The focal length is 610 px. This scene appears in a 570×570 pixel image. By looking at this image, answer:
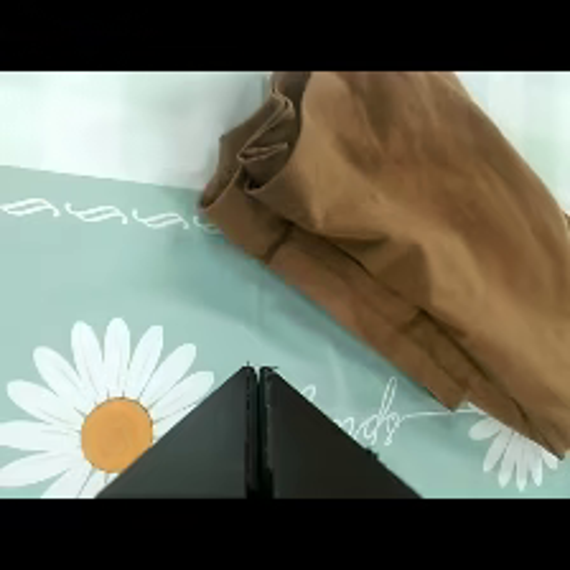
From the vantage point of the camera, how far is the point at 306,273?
0.367 metres

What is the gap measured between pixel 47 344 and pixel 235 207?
0.408 feet

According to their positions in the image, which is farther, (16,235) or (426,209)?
(426,209)

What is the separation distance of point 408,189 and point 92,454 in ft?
0.785

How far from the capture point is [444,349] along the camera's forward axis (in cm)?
40.3

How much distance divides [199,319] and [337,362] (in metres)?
0.097

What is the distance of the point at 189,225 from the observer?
1.114ft

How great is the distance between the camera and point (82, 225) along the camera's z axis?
311mm

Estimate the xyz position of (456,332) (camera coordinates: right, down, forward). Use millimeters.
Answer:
(120, 23, 383)

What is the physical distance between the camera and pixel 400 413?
0.405 m

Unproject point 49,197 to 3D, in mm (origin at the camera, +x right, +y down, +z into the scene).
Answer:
(-108, -49, 304)

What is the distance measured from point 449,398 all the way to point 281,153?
0.200m

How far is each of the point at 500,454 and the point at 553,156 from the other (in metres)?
0.239

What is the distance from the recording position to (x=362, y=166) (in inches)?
14.48

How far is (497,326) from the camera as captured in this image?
38.3 cm

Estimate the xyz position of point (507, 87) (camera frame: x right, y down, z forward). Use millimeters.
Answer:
(185, -159, 467)

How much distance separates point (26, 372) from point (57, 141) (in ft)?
0.381

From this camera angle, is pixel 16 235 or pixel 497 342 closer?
pixel 16 235

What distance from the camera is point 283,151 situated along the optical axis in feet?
1.102

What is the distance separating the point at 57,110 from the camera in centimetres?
30.8
